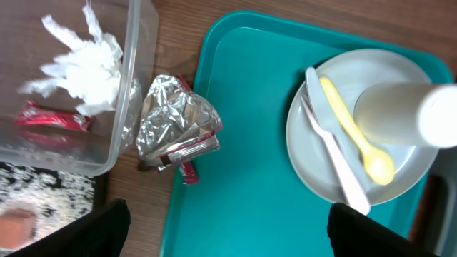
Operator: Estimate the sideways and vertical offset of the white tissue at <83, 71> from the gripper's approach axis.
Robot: left 14.9 cm, then up 2.1 cm
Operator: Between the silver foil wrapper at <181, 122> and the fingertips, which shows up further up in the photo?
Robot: the silver foil wrapper at <181, 122>
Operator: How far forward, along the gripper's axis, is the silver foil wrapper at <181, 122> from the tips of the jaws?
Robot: 16.1 cm
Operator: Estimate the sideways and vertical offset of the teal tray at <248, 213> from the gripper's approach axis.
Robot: right 2.5 cm, then down 16.0 cm
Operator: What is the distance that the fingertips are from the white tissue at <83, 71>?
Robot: 22.5 cm
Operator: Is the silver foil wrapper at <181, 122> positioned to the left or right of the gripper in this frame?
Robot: left
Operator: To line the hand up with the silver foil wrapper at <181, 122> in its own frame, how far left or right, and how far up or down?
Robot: left 5.2 cm, then down 3.3 cm
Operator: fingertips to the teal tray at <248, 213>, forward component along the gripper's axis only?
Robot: 15.3 cm
